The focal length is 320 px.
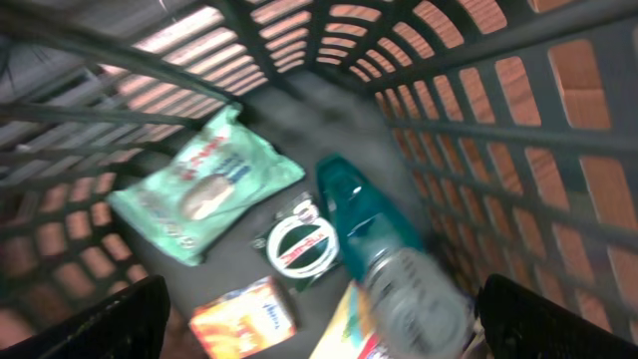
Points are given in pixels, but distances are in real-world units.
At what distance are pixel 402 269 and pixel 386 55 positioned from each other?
11.7cm

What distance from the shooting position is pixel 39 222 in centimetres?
18.7

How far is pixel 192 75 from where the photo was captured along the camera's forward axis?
5.62 inches

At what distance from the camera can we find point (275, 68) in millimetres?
213

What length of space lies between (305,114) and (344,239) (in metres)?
0.13

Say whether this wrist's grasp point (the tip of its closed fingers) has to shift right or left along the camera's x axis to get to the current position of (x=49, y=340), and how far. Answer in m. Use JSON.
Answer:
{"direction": "left", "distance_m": 0.052}

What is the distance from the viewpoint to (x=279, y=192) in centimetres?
27.8

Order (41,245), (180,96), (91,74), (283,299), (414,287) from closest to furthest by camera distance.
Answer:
(91,74)
(414,287)
(180,96)
(41,245)
(283,299)

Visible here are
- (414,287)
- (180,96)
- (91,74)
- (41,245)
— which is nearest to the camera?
(91,74)

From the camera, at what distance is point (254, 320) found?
0.899 feet

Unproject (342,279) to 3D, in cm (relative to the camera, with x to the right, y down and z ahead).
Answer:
(1.9, 9.4, 30.4)

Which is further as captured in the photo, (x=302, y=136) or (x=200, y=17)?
(x=302, y=136)

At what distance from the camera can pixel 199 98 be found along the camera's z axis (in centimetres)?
18.8

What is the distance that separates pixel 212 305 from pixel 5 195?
17.1cm

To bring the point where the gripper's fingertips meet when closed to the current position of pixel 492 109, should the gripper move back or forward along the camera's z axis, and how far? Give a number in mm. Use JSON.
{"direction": "forward", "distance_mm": 34}

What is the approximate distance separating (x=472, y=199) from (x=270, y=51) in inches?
5.60

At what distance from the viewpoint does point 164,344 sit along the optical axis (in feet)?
0.81

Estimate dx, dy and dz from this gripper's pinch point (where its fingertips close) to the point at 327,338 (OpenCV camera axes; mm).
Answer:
(6, 110, 198)

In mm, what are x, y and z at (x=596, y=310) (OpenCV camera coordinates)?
(117, 55, 136)

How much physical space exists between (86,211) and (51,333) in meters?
0.20

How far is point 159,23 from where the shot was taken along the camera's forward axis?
0.09m

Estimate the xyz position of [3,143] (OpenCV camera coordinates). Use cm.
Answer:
(-11.0, -1.3, 11.0)

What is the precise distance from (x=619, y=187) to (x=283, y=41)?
0.15 meters

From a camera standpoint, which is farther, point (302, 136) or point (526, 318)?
point (302, 136)

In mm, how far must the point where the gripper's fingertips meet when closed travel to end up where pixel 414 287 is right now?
42

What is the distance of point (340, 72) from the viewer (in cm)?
25.0

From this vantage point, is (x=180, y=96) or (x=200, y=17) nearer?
(x=200, y=17)
